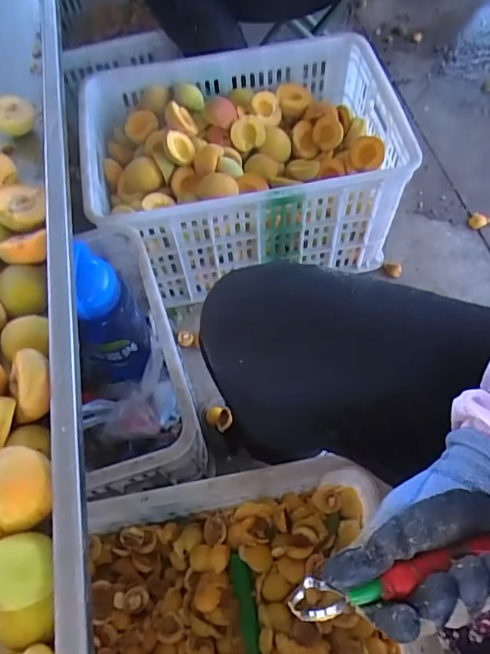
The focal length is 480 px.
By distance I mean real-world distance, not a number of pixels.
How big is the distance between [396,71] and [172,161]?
895 millimetres

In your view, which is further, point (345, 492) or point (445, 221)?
point (445, 221)

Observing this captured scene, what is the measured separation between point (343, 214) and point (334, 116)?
0.224 meters

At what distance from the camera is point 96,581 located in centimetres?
57.5

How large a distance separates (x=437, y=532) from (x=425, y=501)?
0.019m

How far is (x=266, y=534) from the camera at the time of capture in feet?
1.869

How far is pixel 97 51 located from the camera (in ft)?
2.918

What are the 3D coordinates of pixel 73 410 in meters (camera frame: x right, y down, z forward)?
(-0.140, 0.069, 0.396)

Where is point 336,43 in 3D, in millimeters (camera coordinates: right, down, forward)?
(188, -584, 996)

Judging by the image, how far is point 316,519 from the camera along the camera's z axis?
577mm

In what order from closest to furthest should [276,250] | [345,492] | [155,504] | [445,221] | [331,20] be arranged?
[155,504], [345,492], [276,250], [445,221], [331,20]

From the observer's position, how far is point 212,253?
876 mm

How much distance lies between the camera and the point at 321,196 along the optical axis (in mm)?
774

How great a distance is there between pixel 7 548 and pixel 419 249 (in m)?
0.913

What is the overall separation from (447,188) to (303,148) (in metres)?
0.386

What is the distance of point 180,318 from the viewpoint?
95.9 centimetres

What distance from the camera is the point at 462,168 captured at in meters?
1.150

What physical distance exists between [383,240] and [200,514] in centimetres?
61.4

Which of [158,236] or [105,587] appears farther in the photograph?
[158,236]

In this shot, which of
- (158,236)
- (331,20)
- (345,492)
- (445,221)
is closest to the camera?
(345,492)

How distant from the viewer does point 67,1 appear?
1.042m

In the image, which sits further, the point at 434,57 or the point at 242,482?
the point at 434,57

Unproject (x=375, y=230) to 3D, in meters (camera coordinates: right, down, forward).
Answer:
(0.239, -0.178, 0.889)
